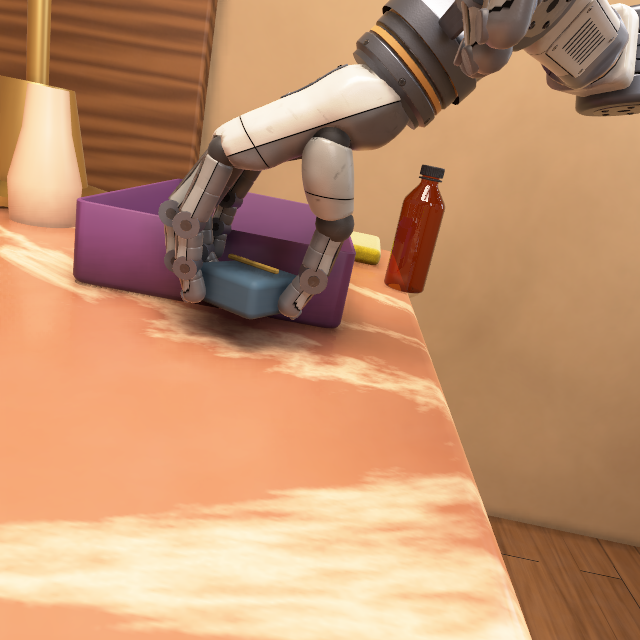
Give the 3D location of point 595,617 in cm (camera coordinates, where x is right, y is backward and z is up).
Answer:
(69.9, -133.1, -75.5)

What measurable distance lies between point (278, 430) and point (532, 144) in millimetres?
1316

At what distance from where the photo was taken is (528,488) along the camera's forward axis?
5.301 ft

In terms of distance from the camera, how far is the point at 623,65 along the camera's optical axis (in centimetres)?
40.3

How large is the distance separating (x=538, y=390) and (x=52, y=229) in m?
1.376

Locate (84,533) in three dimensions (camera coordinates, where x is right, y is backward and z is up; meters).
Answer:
(-0.072, -0.161, -0.066)

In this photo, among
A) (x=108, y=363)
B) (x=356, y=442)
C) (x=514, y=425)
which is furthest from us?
(x=514, y=425)

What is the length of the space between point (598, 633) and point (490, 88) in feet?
4.471

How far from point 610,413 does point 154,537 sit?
1640 millimetres

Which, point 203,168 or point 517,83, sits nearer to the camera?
point 203,168

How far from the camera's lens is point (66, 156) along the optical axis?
1.692ft

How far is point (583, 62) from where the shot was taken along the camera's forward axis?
369 mm

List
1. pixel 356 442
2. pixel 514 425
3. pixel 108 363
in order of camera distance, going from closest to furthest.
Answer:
pixel 356 442, pixel 108 363, pixel 514 425

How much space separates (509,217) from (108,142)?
3.478 ft

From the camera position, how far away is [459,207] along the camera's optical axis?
1.384 metres

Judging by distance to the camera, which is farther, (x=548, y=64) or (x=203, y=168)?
(x=548, y=64)

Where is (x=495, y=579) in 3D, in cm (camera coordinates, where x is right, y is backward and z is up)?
(5.9, -17.7, -8.8)

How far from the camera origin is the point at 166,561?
0.157 meters

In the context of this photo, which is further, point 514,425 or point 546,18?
point 514,425

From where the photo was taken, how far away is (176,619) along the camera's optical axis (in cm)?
13.9

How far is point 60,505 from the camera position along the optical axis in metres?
0.170

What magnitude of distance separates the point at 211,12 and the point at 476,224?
2.757ft

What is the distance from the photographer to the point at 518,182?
1355 millimetres
